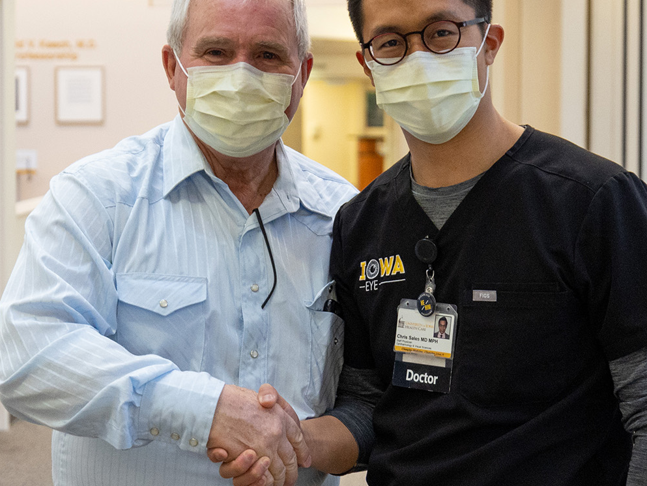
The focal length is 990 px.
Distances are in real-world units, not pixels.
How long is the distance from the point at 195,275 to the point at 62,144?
8867 mm

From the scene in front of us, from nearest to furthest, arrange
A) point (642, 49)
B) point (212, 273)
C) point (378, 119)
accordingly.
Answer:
1. point (212, 273)
2. point (642, 49)
3. point (378, 119)

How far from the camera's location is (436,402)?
1408 mm

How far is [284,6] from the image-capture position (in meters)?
1.63

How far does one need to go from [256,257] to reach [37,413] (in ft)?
1.39

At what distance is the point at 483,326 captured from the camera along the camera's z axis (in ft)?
4.54

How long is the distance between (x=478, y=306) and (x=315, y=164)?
0.59 metres

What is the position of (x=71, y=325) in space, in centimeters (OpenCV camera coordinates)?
(-36, 12, 141)

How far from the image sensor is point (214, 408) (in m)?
1.39

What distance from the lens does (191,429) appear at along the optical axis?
1386 mm

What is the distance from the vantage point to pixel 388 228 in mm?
1522

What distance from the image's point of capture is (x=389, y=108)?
4.90 feet

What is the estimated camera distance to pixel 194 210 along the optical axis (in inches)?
64.0

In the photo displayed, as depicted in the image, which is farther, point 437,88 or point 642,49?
point 642,49

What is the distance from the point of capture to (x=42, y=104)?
9974 millimetres

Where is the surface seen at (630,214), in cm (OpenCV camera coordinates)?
(41, -4, 133)

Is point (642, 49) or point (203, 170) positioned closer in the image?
point (203, 170)

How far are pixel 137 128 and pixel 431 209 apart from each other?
8731 mm

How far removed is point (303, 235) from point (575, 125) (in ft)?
11.7

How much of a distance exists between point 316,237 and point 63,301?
46cm

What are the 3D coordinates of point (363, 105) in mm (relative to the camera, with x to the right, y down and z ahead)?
(567, -1972, 14306)

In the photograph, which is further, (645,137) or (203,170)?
(645,137)

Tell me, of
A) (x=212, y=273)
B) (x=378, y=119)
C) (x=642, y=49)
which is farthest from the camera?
(x=378, y=119)
